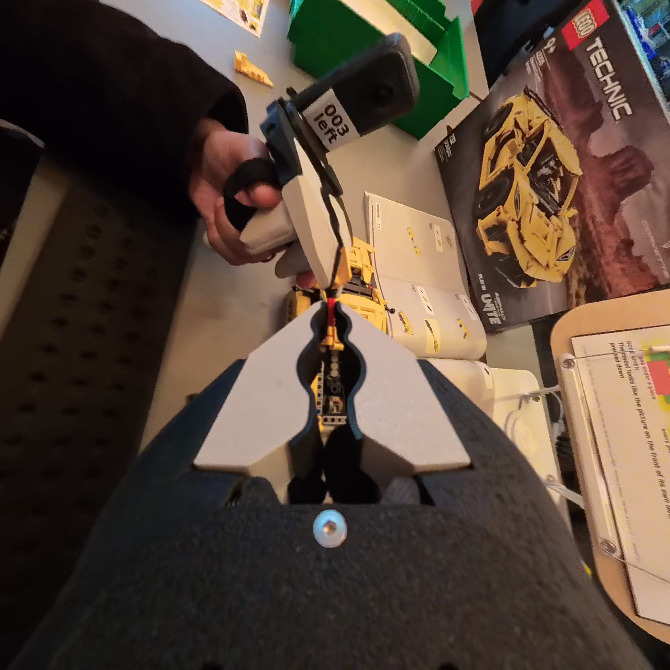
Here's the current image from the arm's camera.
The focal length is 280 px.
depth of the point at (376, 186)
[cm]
46.1 centimeters
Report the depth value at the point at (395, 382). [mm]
86 millimeters
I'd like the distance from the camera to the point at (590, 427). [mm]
323 millimeters
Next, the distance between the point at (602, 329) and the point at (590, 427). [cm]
11.8 centimeters
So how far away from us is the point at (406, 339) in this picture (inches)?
14.7 inches
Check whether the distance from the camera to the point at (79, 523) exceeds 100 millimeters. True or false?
true
